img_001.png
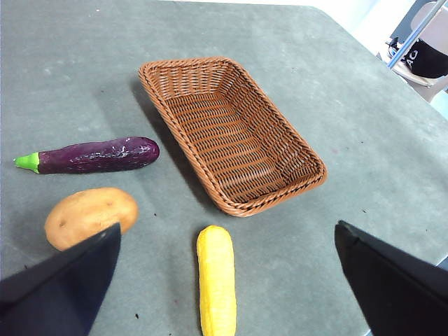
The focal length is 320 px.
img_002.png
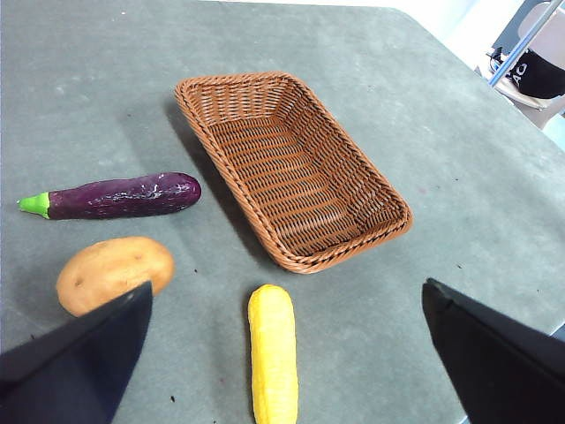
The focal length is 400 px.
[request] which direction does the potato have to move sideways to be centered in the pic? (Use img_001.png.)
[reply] right
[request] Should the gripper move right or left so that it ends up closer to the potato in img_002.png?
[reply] left
